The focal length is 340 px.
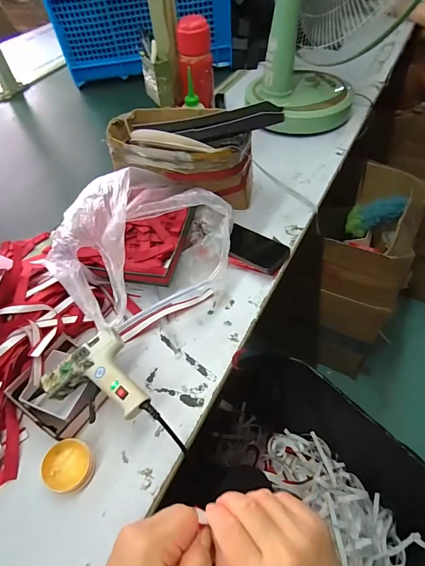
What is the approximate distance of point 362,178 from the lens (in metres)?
0.977

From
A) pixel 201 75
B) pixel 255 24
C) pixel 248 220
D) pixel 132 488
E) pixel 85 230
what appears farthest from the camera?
pixel 255 24

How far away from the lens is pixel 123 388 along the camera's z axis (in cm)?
39.4

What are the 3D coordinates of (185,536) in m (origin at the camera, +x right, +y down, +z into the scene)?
(-0.019, 0.178, 0.235)

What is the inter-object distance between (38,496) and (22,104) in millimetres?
1145

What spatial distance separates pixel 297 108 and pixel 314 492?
2.898 feet

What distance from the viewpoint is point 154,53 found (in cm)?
68.3

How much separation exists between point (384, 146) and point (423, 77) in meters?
0.284

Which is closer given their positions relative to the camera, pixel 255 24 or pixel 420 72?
pixel 255 24

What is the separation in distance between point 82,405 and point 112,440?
2.35 inches

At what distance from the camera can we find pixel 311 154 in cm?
75.4

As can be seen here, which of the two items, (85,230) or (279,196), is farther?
(279,196)

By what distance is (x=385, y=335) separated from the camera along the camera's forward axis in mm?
1226

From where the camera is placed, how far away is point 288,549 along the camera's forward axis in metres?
0.210

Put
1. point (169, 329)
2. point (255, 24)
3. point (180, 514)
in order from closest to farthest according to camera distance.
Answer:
point (180, 514) → point (169, 329) → point (255, 24)

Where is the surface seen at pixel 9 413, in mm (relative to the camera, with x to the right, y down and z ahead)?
(-262, 168, 433)

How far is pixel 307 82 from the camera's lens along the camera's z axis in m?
0.847

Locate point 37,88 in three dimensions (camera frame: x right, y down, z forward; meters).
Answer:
(-0.593, -0.661, 1.138)

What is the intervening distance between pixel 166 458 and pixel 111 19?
1120mm

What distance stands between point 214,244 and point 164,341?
0.166 m

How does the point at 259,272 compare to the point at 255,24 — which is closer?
the point at 259,272

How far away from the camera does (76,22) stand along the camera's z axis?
937mm

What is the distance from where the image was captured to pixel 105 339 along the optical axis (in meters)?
0.427
